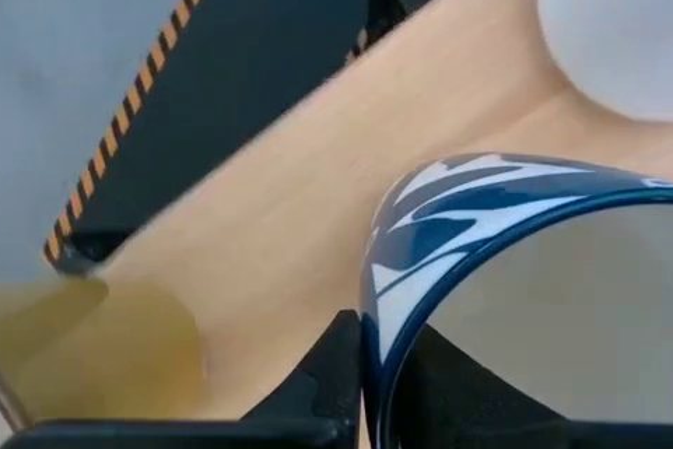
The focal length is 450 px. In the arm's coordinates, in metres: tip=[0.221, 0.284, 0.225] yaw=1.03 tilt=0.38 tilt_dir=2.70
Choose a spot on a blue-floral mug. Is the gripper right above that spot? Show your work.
Blue-floral mug: at (579, 269)
Going straight down, the gripper lands at: (361, 297)
Offset right in the image ≈ 0.056 m
Offset up in the image ≈ 0.014 m
Image right, in the arm's axes = (cos(yaw), sin(yaw)) = (cos(1.03), sin(1.03)) = (0.515, 0.857)
Image up, in the arm's axes = (-sin(yaw), cos(yaw)) = (-0.857, 0.515)
Move = offset right · image right + offset up · image up = 0.056 · (0.515, 0.857) + 0.014 · (-0.857, 0.515) = (0.017, 0.055) m
Goal = tip + move = (0.221, 0.284) + (0.017, 0.055) = (0.238, 0.339) m
Distance to move = √(0.017² + 0.055²) = 0.058 m
Lined up (within 0.02 m)? 0.058 ≥ 0.02, so no
